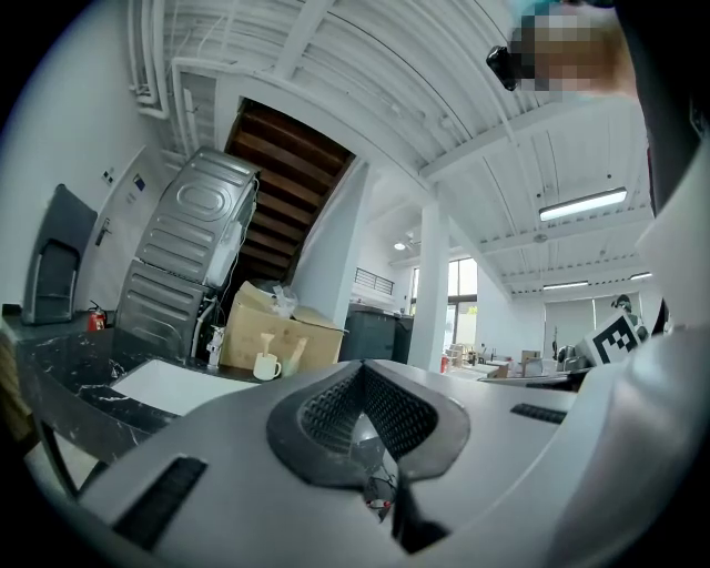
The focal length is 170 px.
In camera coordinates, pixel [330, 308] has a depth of 1.2 metres.
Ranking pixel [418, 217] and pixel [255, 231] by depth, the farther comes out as pixel [418, 217].
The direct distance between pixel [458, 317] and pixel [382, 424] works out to 5.7 metres.
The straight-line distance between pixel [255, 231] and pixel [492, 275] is 4.7 metres.
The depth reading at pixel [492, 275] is 3.3 metres.
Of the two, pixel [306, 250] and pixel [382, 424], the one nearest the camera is pixel [382, 424].
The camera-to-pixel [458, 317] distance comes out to 4.7 metres.
